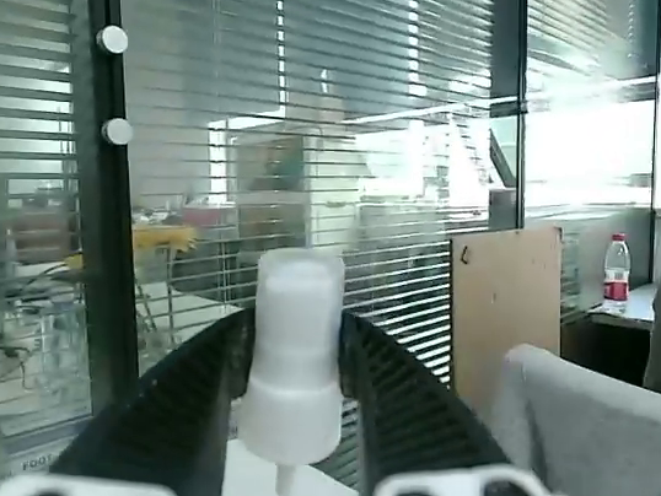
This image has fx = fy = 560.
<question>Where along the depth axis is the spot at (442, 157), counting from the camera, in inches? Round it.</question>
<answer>42 in</answer>
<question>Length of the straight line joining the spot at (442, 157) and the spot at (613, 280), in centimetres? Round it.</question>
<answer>79 cm</answer>
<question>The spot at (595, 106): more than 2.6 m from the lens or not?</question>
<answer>no</answer>
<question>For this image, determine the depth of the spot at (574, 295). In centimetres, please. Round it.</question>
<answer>145 cm</answer>
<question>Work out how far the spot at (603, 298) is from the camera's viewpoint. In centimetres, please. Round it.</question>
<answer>157 cm</answer>
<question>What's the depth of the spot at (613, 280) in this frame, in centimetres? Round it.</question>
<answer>156 cm</answer>
